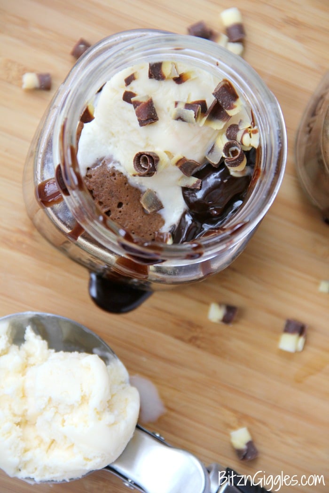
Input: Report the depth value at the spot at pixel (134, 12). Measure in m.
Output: around 0.256 m
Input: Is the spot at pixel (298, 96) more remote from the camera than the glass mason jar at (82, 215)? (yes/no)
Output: yes
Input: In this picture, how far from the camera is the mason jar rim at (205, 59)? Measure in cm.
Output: around 21.7 cm
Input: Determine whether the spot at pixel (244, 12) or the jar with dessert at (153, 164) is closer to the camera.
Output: the jar with dessert at (153, 164)
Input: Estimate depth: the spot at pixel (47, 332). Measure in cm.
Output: around 25.2 cm
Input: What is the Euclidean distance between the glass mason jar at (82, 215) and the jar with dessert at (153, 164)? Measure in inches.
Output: around 1.0 in
